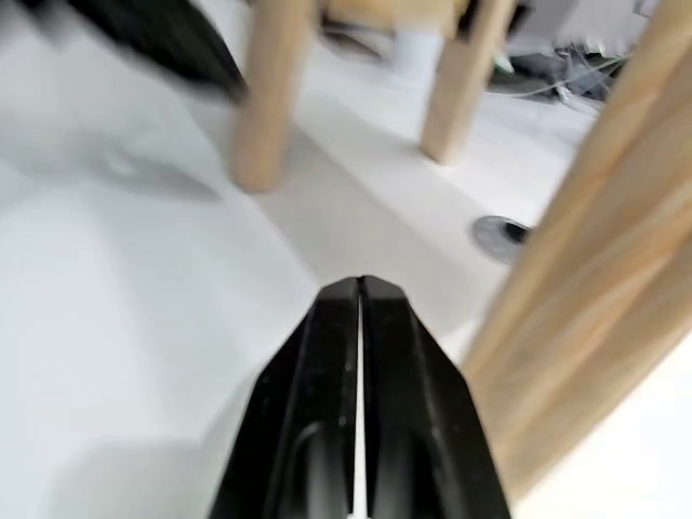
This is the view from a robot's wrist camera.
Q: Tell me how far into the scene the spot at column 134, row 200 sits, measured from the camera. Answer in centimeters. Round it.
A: 18 cm.
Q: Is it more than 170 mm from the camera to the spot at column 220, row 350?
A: No.
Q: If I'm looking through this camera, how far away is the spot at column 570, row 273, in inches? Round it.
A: 3 in.
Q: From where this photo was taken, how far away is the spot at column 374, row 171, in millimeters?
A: 260 mm.
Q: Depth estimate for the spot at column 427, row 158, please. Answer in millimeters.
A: 297 mm.
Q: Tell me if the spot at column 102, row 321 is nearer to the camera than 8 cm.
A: No.
